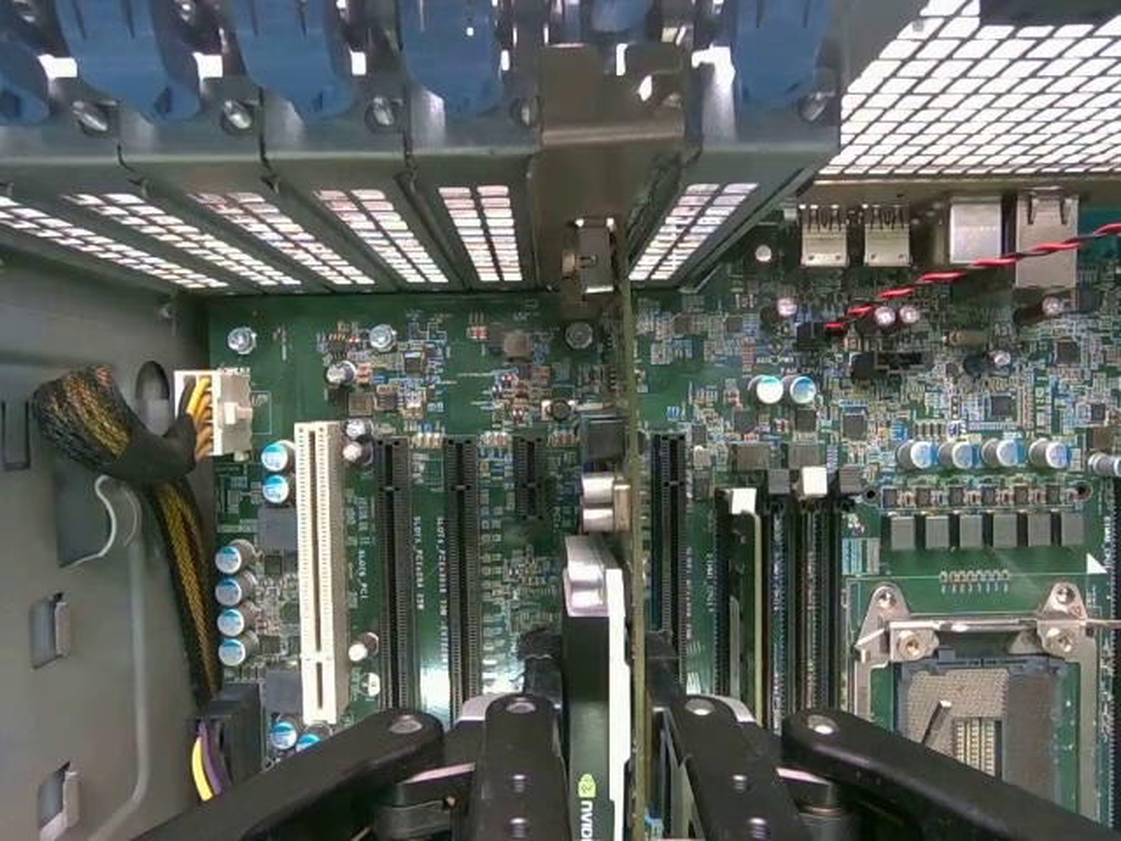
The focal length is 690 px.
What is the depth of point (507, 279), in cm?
19.1
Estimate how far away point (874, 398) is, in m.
0.210
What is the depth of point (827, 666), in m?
0.209
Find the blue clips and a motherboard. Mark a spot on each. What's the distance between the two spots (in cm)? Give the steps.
Blue clips: pixel (279, 53), depth: about 8.5 cm
Motherboard: pixel (437, 395), depth: about 20.7 cm
Difference across the image: about 3.7 cm
Depth difference = 20.7 - 8.5 = 12.2 cm
Distance = sqrt(difference across the image^2 + depth difference^2) = sqrt(3.7^2 + 12.2^2) = 12.7 cm
